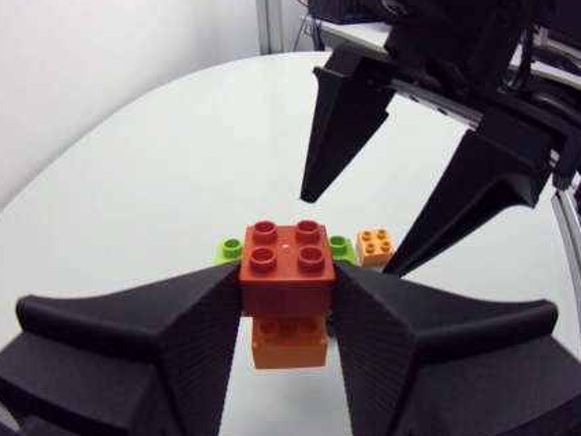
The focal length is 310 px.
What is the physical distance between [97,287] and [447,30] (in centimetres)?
37.5

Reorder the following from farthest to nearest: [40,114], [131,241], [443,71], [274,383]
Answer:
[40,114], [131,241], [274,383], [443,71]

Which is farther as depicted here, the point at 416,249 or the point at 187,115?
the point at 187,115

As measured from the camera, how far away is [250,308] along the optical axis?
10.6cm

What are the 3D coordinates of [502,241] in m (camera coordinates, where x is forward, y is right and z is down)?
(0.308, 0.252, 0.035)

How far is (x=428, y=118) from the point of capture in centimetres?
50.8

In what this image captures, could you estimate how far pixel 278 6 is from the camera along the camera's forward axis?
722mm

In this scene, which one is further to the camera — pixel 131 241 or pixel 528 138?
pixel 131 241

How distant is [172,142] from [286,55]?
0.487 meters

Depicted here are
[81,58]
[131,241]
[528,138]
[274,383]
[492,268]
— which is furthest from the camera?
[81,58]

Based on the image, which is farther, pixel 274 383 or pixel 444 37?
pixel 274 383

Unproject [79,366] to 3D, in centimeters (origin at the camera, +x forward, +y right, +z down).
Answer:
(3.6, -3.2, 2.4)

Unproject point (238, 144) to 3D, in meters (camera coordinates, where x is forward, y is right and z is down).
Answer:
(0.473, -0.082, -0.115)

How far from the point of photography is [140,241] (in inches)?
13.41

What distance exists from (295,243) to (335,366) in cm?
17.0

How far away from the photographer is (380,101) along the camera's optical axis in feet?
0.572

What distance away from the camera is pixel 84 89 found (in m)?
0.523

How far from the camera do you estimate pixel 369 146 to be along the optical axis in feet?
1.474

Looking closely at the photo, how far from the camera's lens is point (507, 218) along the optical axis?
331 mm

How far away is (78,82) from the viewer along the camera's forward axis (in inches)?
19.80

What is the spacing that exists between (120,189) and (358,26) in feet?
3.620

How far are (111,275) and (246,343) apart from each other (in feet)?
0.576
